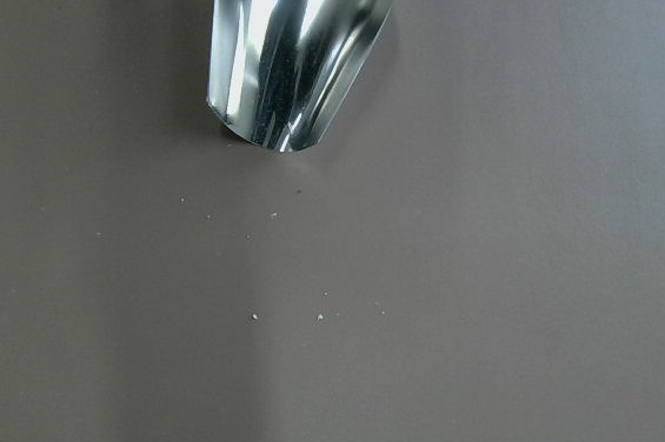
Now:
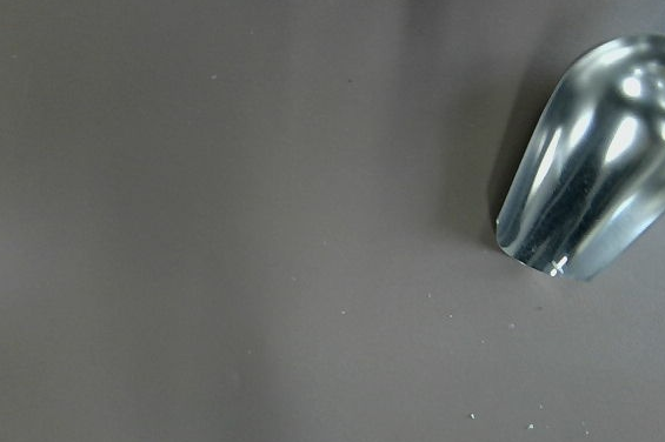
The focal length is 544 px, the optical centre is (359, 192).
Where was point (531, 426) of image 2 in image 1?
[320, 316]
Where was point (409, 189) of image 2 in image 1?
[138, 99]
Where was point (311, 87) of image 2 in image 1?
[23, 21]
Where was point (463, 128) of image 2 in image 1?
[179, 29]
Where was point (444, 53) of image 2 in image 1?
out of view
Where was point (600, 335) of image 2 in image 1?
[371, 207]
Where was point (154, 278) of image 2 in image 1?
out of view
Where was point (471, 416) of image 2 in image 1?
[255, 317]
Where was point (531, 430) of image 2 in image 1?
[322, 321]
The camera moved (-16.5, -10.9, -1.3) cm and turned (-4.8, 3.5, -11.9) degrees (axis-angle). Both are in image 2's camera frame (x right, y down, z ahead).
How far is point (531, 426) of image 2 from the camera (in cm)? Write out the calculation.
Match in image 1: (320, 316)
Lens distortion: small
With the camera's turn undone = (320, 316) rotated by (4.8, -3.5, 11.9) degrees = (268, 256)
Disparity in x = 268 − 531 = -263 px
Pixels from centre = 268 − 359 = -91 px
Depth = (focal length × move right − pixels from centre × move ahead) / disparity = (544 × (-16.5) − (-91) × (-1.3)) / (-263) = (-8976 − 118.3) / (-263) = -9094.3 / (-263) = 34.6 cm
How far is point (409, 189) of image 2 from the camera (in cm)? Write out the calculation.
Match in image 1: (138, 99)
Lens distortion: small
With the camera's turn undone = (138, 99) rotated by (4.8, -3.5, 11.9) degrees = (123, -1)
Disparity in x = 123 − 409 = -286 px
Pixels from centre = 123 − 359 = -236 px
Depth = (focal length × move right − pixels from centre × move ahead) / disparity = (544 × (-16.5) − (-236) × (-1.3)) / (-286) = (-8976 − 306.8) / (-286) = -9282.8 / (-286) = 32.5 cm
